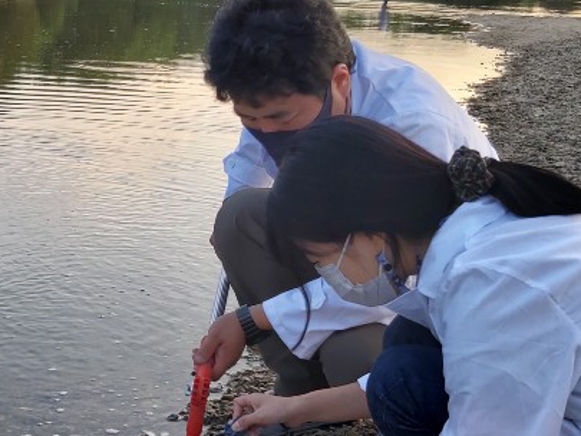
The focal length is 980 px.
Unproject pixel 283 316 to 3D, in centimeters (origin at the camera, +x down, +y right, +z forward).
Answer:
(35, -3, 357)

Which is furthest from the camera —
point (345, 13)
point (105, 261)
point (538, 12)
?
point (538, 12)

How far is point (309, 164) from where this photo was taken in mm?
2234

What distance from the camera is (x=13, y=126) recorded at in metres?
11.0

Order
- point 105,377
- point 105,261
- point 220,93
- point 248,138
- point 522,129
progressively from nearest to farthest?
point 220,93, point 248,138, point 105,377, point 105,261, point 522,129

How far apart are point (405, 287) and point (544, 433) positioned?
0.66m

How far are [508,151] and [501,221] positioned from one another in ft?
29.4

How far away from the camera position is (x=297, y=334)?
358 cm

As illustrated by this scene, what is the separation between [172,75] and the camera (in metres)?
17.2

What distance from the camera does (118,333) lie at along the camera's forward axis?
5.36 meters

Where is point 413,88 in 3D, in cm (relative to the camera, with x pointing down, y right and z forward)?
(-42, 39, 329)

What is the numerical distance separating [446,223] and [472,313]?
232 mm

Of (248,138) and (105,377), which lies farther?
(105,377)

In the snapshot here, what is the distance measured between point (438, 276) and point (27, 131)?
931 centimetres

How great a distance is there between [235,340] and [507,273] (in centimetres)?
171

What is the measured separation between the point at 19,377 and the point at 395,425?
252 centimetres

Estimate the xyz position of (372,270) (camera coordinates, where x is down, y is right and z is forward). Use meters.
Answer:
(0.13, 0.19, 2.43)

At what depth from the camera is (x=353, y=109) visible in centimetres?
338

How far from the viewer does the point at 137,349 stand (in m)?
5.19

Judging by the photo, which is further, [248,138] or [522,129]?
[522,129]

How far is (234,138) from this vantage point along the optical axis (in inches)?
458

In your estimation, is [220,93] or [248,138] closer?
[220,93]

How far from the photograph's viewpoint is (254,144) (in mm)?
3958
